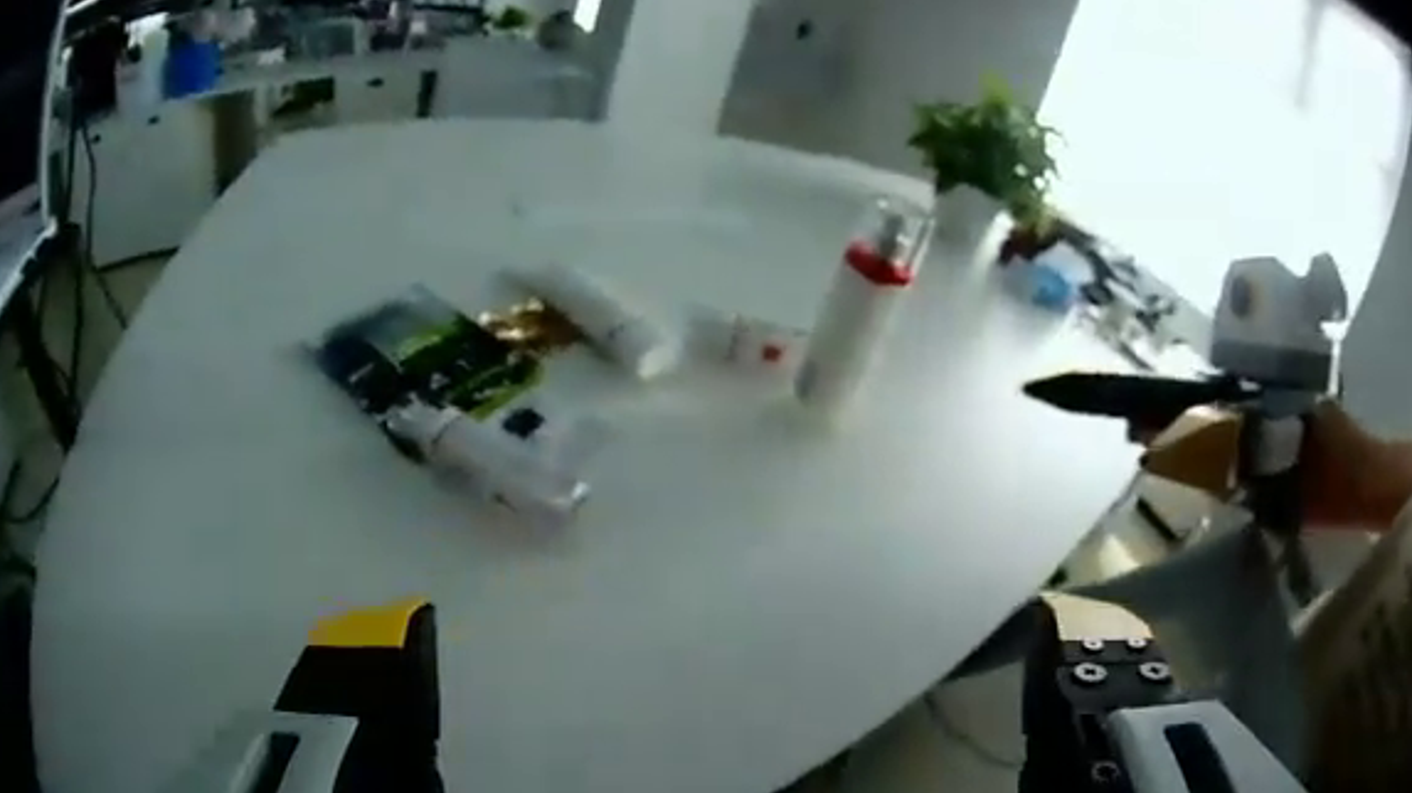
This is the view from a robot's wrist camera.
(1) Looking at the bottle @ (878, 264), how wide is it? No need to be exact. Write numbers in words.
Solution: forty-five millimetres
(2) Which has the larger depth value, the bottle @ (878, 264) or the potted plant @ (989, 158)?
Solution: the potted plant
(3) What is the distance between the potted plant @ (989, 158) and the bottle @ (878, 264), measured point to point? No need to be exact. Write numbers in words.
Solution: eight hundred seven millimetres
